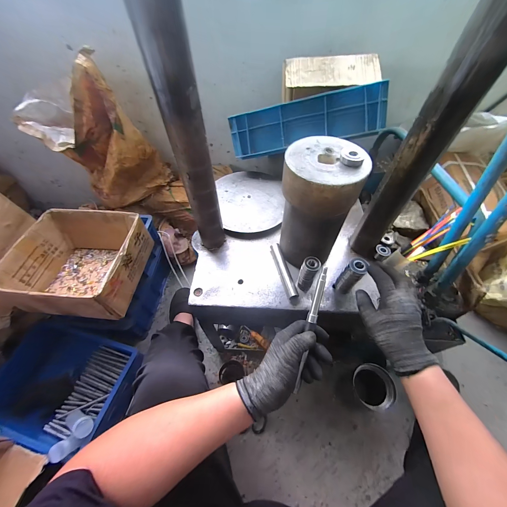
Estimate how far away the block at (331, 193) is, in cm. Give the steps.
Endpoints: (346, 140), (287, 262)
Physical span ~ 28.7 cm
Apparent span = sqrt((346 - 287)**2 + (262 - 140)**2) = 136 px
Focal length ~ 220 px
Depth = focal length * physical span / apparent span = 220 * 28.7 / 136 = 46.4 cm
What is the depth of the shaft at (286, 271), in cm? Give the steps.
Endpoints: (273, 243), (294, 299)
Physical span ~ 14.5 cm
Apparent span = sqrt((294 - 273)**2 + (299 - 243)**2) = 60 px
Depth = focal length * physical span / apparent span = 220 * 14.5 / 60 = 53.2 cm
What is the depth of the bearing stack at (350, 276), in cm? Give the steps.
Endpoints: (365, 260), (335, 291)
Physical span ~ 9.3 cm
Apparent span = sqrt((365 - 335)**2 + (291 - 260)**2) = 43 px
Depth = focal length * physical span / apparent span = 220 * 9.3 / 43 = 47.6 cm
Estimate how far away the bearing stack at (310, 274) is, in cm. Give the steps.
Endpoints: (315, 257), (299, 289)
Physical span ~ 7.8 cm
Apparent span = sqrt((315 - 299)**2 + (289 - 257)**2) = 36 px
Depth = focal length * physical span / apparent span = 220 * 7.8 / 36 = 47.7 cm
